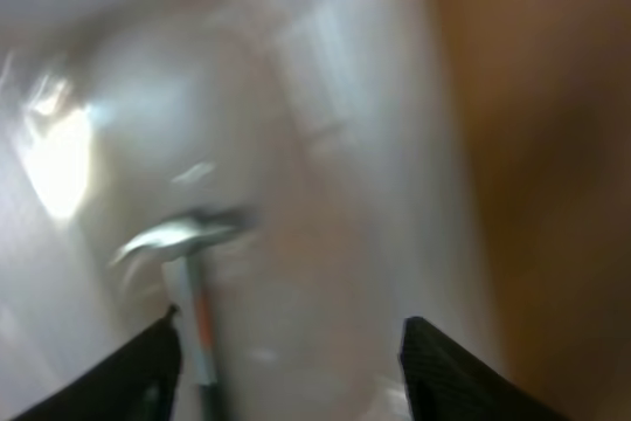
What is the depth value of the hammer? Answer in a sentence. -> It's roughly 22.9 centimeters from the lens.
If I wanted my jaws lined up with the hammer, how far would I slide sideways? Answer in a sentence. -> That's 5.6 centimeters left.
